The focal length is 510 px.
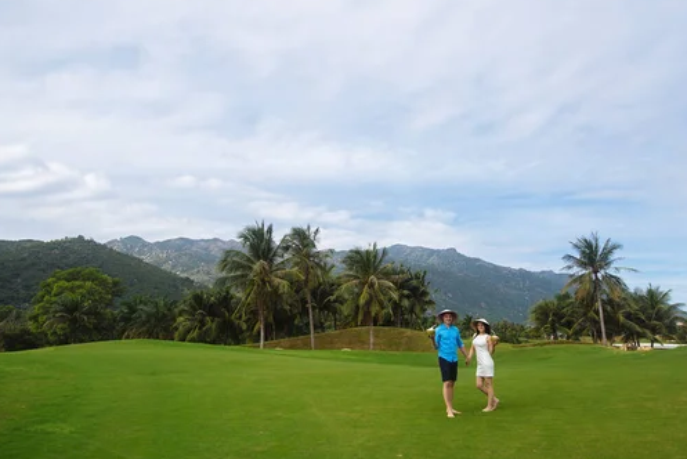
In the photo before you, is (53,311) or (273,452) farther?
(53,311)

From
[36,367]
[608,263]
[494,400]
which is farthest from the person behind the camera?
[608,263]

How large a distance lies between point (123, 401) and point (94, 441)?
385cm

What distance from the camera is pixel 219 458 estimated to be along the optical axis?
8.15 m

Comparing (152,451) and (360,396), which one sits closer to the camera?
(152,451)

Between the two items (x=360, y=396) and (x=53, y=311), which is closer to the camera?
(x=360, y=396)

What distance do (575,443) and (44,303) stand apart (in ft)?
279

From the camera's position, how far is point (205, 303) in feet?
224

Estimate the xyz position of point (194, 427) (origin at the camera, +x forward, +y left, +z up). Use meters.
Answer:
(10.23, 2.94, -3.91)

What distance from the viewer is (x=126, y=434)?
9.69 m

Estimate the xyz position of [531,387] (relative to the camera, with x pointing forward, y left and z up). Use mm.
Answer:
(15420, -5572, -4702)

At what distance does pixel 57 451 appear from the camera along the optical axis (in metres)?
8.57

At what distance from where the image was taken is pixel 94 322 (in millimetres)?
72220

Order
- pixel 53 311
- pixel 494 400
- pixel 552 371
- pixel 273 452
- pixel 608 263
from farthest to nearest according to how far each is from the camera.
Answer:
pixel 53 311, pixel 608 263, pixel 552 371, pixel 494 400, pixel 273 452

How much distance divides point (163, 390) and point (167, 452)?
6.80 meters

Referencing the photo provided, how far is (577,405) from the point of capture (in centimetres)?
1192

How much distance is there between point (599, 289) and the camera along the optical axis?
58.2 m

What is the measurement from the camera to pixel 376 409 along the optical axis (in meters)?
12.1

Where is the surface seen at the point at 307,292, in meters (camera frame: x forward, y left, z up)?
(57.38, 4.01, -7.04)

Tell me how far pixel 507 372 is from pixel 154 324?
63.1 metres

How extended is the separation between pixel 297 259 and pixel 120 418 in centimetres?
4530

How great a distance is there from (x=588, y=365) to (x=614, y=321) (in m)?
51.8

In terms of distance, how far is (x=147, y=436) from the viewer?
9566 millimetres
